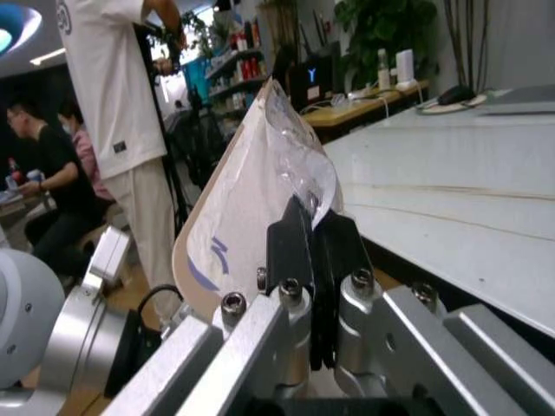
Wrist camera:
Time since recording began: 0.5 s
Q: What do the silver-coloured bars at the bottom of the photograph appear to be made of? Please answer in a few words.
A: Metal, possibly aluminium
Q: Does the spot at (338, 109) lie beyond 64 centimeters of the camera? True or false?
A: true
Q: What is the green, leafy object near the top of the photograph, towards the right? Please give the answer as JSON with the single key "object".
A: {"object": "plant"}
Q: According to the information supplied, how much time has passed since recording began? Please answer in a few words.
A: 0.5 seconds
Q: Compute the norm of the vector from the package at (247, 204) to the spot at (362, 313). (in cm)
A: roughly 8.2 centimeters
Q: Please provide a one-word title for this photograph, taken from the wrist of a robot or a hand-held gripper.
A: Grasping
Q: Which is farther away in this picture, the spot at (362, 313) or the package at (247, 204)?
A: the package at (247, 204)
